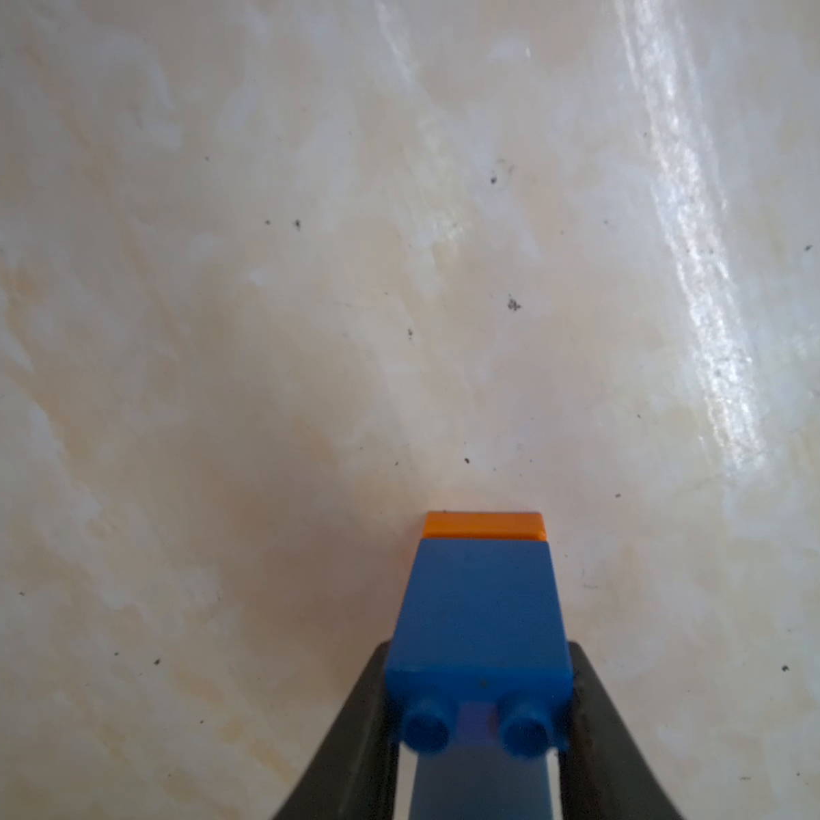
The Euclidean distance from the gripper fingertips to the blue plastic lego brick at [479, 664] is one inch.
